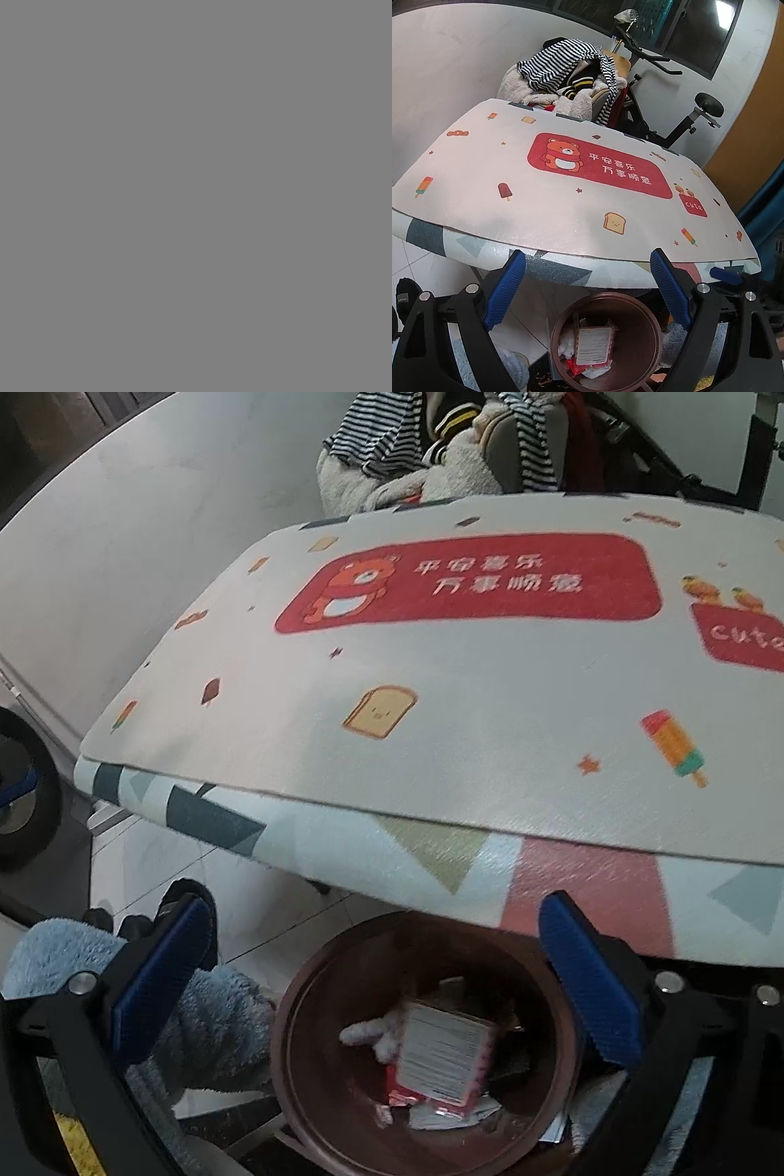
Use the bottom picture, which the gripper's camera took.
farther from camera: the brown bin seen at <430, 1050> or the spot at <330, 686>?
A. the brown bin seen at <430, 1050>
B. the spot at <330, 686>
A
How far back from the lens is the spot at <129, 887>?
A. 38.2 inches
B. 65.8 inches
A
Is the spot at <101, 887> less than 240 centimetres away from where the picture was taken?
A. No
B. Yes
B
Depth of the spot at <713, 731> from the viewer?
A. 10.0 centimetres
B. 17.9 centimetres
B
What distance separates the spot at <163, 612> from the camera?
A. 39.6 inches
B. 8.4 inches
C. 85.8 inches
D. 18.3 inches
A
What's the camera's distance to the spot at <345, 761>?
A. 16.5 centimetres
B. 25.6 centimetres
B
